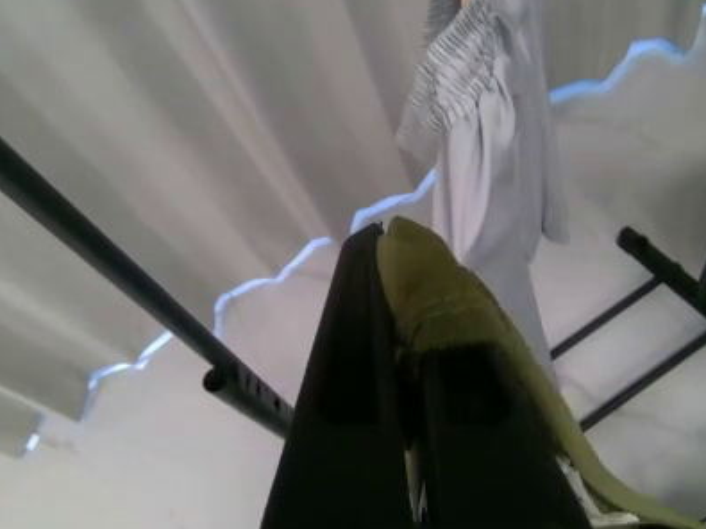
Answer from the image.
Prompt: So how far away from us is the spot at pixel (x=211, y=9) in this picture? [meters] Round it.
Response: The camera sees the spot at pixel (x=211, y=9) at a depth of 0.94 m.

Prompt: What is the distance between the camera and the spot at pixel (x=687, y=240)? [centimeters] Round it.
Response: Seen from the camera, the spot at pixel (x=687, y=240) lies at a depth of 124 cm.

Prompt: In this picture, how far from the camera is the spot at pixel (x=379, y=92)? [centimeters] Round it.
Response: From the viewpoint of this photo, the spot at pixel (x=379, y=92) is 123 cm away.

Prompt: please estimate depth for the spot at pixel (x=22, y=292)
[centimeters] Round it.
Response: The spot at pixel (x=22, y=292) lies at roughly 117 cm from the camera.

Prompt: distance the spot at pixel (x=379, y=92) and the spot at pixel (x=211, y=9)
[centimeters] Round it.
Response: The estimated distance from the spot at pixel (x=211, y=9) to the spot at pixel (x=379, y=92) is 41 cm.

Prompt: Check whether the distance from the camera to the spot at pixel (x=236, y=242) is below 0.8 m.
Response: No.

